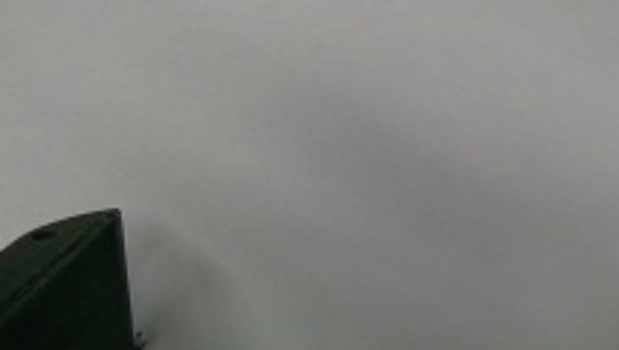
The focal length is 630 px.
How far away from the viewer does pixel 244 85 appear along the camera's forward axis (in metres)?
0.12

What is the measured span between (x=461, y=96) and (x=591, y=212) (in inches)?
1.23

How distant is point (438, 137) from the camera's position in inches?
4.41

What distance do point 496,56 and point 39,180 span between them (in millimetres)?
87

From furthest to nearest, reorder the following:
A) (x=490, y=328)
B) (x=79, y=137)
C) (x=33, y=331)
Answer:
(x=79, y=137) → (x=490, y=328) → (x=33, y=331)

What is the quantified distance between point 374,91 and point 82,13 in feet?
0.20

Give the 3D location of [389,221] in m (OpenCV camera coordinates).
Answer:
(0.014, 0.008, 0.106)

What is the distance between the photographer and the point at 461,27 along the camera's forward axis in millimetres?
123

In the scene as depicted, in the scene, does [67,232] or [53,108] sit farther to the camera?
[53,108]

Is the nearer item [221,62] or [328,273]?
[328,273]

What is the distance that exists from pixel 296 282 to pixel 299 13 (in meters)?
0.06

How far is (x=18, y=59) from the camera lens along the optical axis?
12.9cm

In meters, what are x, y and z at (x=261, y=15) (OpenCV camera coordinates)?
(-0.009, -0.032, 0.128)

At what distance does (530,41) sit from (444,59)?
1.8cm

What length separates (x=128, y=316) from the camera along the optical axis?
9.6 centimetres

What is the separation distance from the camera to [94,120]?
121 mm

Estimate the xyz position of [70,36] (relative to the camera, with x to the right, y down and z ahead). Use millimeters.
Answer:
(-47, -28, 130)

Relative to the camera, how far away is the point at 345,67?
4.75 inches

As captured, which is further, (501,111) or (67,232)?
(501,111)

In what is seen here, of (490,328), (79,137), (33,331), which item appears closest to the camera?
(33,331)

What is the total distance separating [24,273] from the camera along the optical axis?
68mm

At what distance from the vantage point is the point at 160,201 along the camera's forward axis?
0.367 ft
